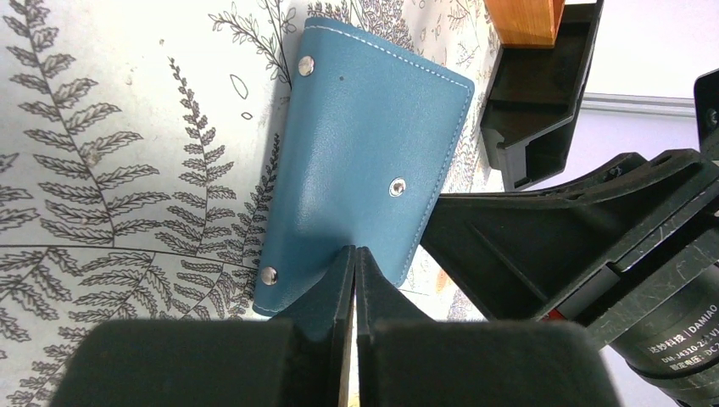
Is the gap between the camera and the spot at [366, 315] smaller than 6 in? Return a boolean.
true

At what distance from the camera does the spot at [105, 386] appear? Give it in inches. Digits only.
1.2

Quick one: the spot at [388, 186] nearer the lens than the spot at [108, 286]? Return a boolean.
false

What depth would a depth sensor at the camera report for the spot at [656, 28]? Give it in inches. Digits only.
21.5

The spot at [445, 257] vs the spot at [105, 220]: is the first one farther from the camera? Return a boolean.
true

